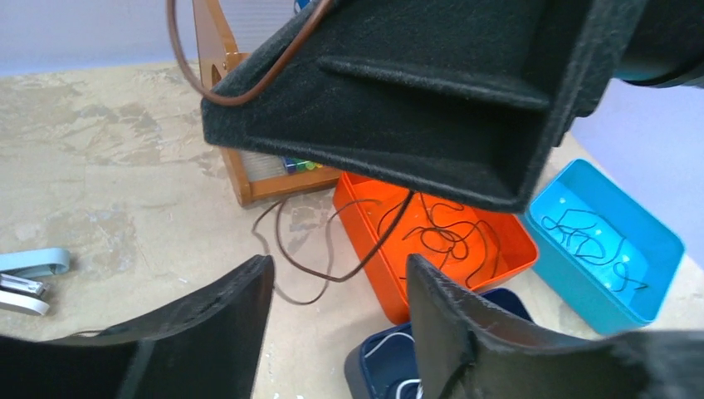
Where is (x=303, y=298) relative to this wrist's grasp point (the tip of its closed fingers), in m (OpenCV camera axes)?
(-0.048, 0.073, 0.220)

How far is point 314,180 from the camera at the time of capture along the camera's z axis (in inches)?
16.52

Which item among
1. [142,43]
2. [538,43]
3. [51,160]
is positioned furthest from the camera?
[142,43]

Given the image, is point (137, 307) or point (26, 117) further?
point (26, 117)

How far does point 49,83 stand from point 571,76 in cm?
56.4

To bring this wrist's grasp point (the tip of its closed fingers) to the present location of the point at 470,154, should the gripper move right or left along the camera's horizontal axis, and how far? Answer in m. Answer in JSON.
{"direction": "right", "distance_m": 0.034}

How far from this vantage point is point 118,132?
0.416 m

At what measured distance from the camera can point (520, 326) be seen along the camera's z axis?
0.249 ft

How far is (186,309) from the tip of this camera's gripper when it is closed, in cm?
7.1

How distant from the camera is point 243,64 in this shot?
0.080 meters

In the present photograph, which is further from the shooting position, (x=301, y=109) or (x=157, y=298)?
(x=157, y=298)

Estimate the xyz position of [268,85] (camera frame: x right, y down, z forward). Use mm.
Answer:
(-20, -27, 81)

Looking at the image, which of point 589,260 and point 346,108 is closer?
point 346,108

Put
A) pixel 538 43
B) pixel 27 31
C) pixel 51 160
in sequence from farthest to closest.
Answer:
pixel 27 31, pixel 51 160, pixel 538 43

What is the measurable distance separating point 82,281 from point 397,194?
0.347 meters

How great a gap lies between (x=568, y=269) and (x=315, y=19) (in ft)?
1.491

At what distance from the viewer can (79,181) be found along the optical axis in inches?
14.63

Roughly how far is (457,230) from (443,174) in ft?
1.308

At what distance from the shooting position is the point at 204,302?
0.091m

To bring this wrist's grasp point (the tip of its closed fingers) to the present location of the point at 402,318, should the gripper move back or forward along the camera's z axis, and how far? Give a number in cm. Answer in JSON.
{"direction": "forward", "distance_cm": 21.0}

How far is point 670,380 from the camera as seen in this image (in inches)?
1.19

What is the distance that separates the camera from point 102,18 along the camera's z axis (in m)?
0.429

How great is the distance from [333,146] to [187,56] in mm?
527

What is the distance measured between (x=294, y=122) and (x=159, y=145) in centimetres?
40.4

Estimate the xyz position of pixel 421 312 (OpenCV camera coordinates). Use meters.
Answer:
(0.019, 0.033, 0.106)

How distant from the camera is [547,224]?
1.683ft

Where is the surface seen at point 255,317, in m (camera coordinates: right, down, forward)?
(-0.032, 0.036, 0.112)
